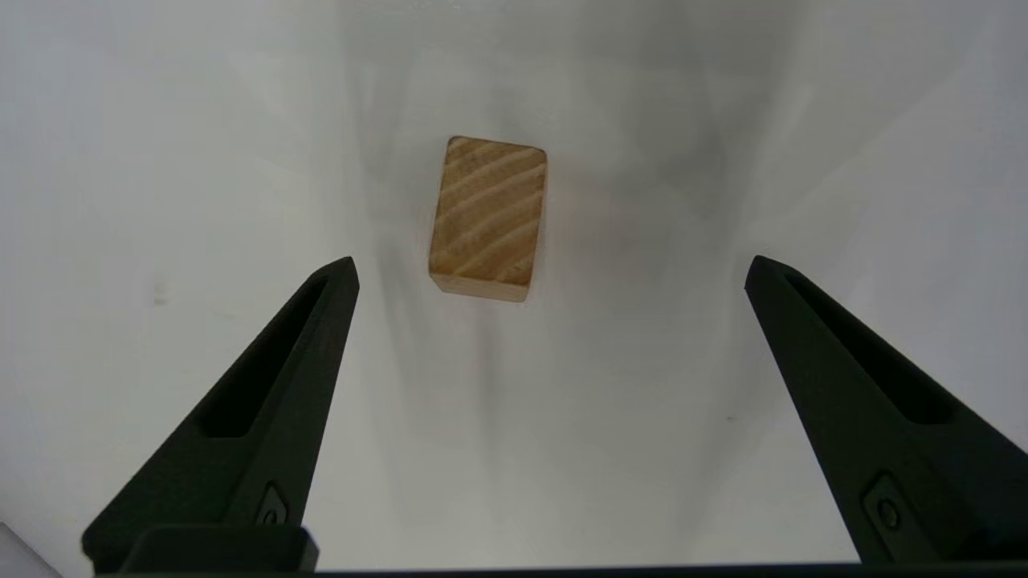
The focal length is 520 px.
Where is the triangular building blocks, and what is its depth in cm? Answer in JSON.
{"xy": [488, 217], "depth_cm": 12.6}
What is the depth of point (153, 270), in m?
0.164
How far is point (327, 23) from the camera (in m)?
0.115
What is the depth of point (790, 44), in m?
0.110
